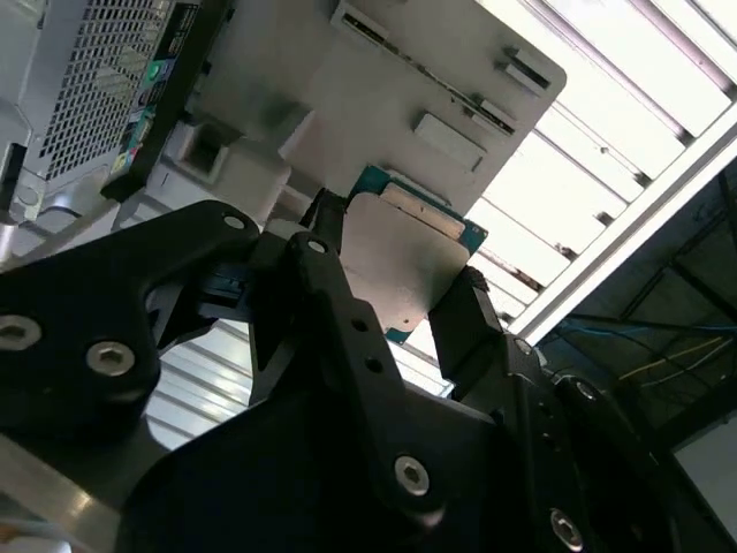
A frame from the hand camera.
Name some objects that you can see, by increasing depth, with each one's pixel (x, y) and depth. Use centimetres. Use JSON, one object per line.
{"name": "grey metal panel", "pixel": [73, 70], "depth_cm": 19.7}
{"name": "grey metal panel", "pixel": [366, 103], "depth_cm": 32.6}

